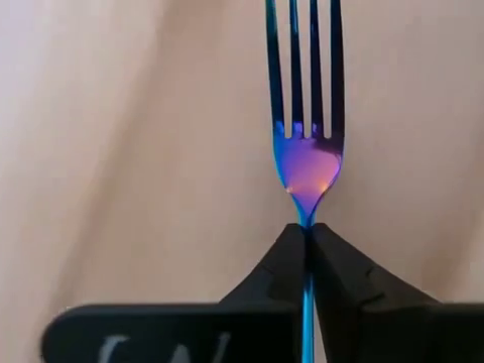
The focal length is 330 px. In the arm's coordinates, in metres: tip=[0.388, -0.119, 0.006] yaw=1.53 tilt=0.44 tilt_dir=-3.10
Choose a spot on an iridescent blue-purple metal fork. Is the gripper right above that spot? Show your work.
Iridescent blue-purple metal fork: pixel (306, 151)
Going straight down, the gripper lands at: (307, 239)
Offset right in the image ≈ 0.000 m
Offset up in the image ≈ 0.029 m
Image right, in the arm's axes = (cos(yaw), sin(yaw)) = (cos(1.53), sin(1.53)) = (0.041, 0.999)
Image up, in the arm's axes = (-sin(yaw), cos(yaw)) = (-0.999, 0.041)
Move = offset right × image right + offset up × image up = 0.000 × (0.041, 0.999) + 0.029 × (-0.999, 0.041) = (-0.029, 0.001) m
Target = tip + move = (0.388, -0.119) + (-0.029, 0.001) = (0.359, -0.118) m
Length of the move = √((-0.029)² + 0.001²) = 0.029 m
Lined up (within 0.02 m)? 0.029 ≥ 0.02, so no
